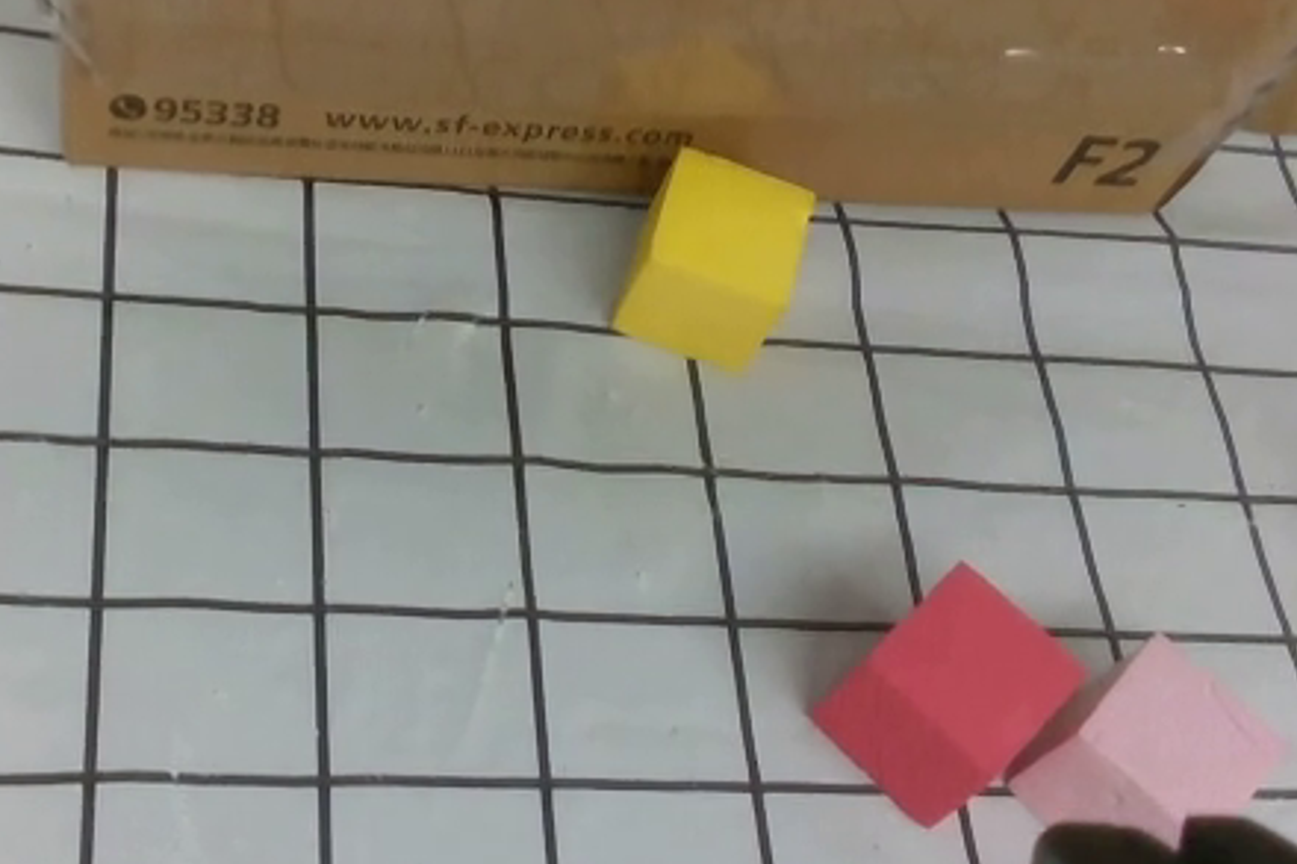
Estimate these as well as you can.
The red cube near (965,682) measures 1.9 inches across.
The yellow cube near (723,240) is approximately 1.4 inches in width.
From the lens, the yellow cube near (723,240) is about 16.7 inches away.
